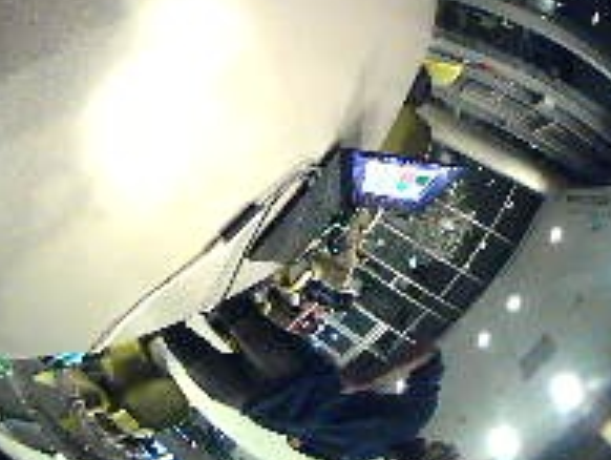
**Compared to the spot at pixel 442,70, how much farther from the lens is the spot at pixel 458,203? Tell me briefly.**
I'd say 369.5 cm.

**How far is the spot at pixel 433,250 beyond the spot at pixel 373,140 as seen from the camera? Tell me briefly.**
About 488.6 cm further away.

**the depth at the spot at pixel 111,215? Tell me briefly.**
Roughly 14.7 cm from the viewpoint.

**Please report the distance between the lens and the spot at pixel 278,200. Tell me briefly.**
The spot at pixel 278,200 sits about 37.6 cm away.

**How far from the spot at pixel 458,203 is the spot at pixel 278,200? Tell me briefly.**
I'd say 605.8 cm.

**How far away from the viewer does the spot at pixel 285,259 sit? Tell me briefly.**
62.4 cm or so.

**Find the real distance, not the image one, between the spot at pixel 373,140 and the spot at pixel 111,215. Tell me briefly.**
Straight line: 71.1 cm.

